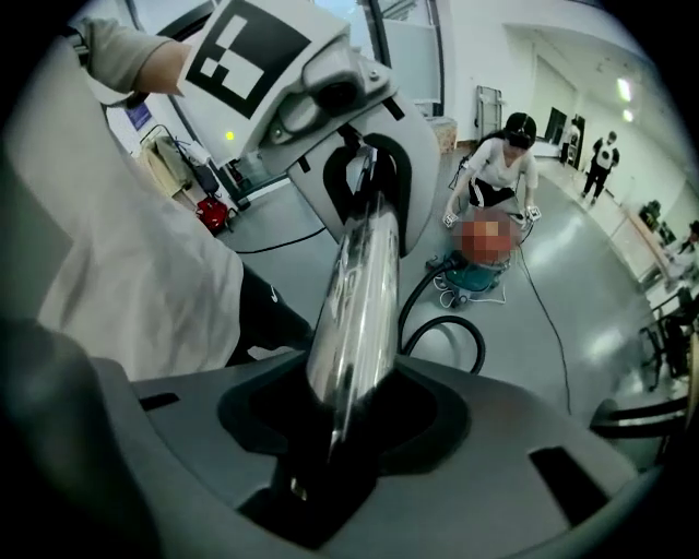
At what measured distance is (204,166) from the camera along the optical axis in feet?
4.16

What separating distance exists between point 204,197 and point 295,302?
188.9 cm

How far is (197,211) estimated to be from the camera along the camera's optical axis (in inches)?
62.90

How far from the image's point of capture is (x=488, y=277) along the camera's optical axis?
26.04 inches

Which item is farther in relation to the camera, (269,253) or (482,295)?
(269,253)

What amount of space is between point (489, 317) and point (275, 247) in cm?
171.7

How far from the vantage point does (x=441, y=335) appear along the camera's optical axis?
30.99 inches

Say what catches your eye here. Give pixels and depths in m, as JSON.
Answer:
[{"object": "teal vacuum cleaner", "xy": [475, 282], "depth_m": 0.718}]

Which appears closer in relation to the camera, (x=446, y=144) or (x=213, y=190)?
(x=213, y=190)

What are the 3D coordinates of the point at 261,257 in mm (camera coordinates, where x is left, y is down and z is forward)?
(767, -150, 1439)

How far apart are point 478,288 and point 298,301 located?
109.9 cm

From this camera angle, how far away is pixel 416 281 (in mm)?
994

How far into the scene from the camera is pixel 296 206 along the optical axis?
1.79 metres

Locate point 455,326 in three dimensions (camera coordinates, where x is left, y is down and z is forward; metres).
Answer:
(-0.620, 0.299, 0.791)

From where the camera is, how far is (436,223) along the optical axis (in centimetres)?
122.8

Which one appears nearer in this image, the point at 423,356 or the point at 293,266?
the point at 423,356

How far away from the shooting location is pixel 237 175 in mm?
1981

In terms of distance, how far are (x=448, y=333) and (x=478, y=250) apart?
468mm
